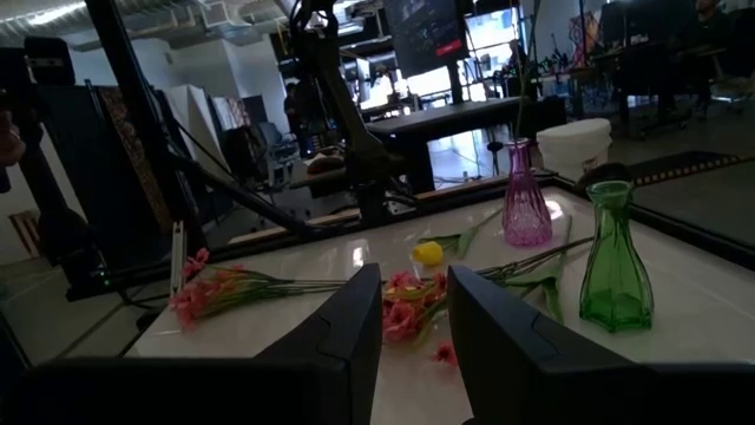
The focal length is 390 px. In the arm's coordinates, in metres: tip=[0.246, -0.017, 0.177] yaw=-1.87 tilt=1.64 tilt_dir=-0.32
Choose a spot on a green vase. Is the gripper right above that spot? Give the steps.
Green vase: at (617, 293)
Going straight down, the gripper lands: below the image
Gap right in the image ≈ 0.171 m
Gap up in the image ≈ 0.210 m
Image right, in the arm's axes = (cos(yaw), sin(yaw)) = (cos(-1.87), sin(-1.87)) = (-0.295, -0.956)
Image up, in the arm's axes = (-sin(yaw), cos(yaw)) = (0.956, -0.295)
Move = gap right × image right + gap up × image up = 0.171 × (-0.295, -0.956) + 0.210 × (0.956, -0.295) = (0.150, -0.225) m
New position = tip + move = (0.246, -0.017) + (0.150, -0.225) = (0.396, -0.242) m
Length of the move = √(0.150² + (-0.225)²) = 0.270 m
Lined up (within 0.02 m)? 0.270 ≥ 0.02, so no
